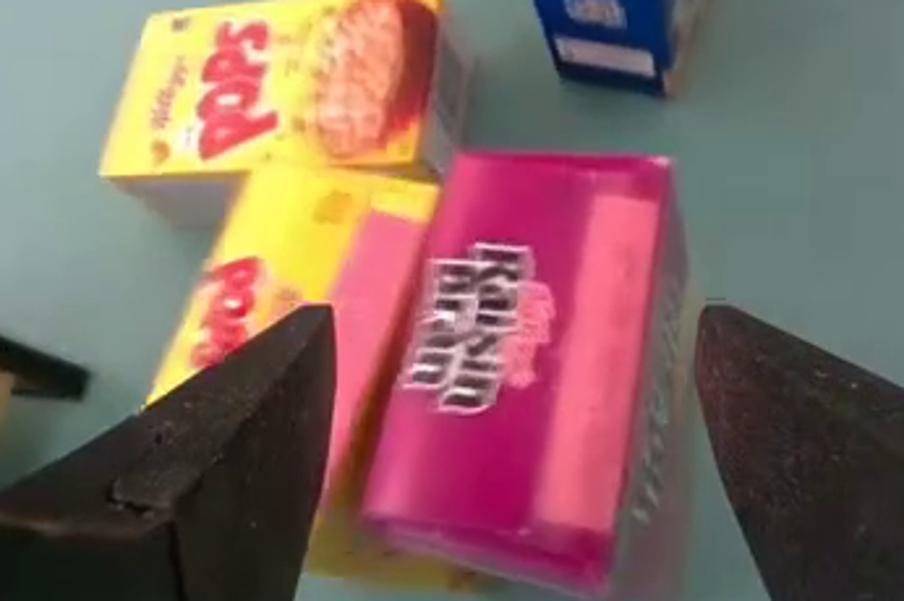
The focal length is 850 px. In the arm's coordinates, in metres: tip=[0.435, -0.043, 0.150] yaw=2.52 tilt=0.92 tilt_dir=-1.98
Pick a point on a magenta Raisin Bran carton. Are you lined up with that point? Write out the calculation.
Magenta Raisin Bran carton: at (534, 361)
Going straight down, the gripper lands at: (556, 405)
Error right in the picture ≈ -0.002 m
Error up in the picture ≈ 0.007 m
Picture right, in the arm's axes = (cos(yaw), sin(yaw)) = (cos(2.52), sin(2.52)) = (-0.813, 0.582)
Picture up, in the arm's axes = (-sin(yaw), cos(yaw)) = (-0.582, -0.813)
Move = error right · picture right + error up · picture up = -0.002 · (-0.813, 0.582) + 0.007 · (-0.582, -0.813) = (-0.002, -0.007) m
New position = tip + move = (0.435, -0.043) + (-0.002, -0.007) = (0.433, -0.050) m
Distance to move = √((-0.002)² + (-0.007)²) = 0.007 m
Lined up (within 0.02 m)? 0.007 < 0.02, so yes
